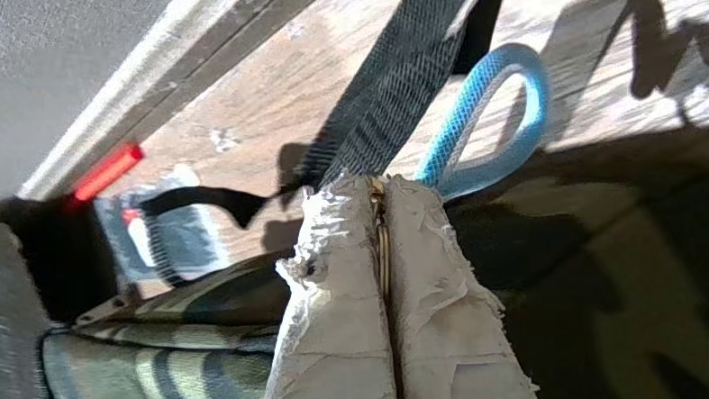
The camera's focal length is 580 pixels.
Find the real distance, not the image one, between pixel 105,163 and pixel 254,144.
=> 0.219 m
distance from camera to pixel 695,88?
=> 0.218 m
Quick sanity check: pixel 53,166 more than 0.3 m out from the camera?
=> yes
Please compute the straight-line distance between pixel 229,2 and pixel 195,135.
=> 0.184 m
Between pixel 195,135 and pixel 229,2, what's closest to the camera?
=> pixel 229,2
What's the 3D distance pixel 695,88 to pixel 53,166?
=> 0.499 m
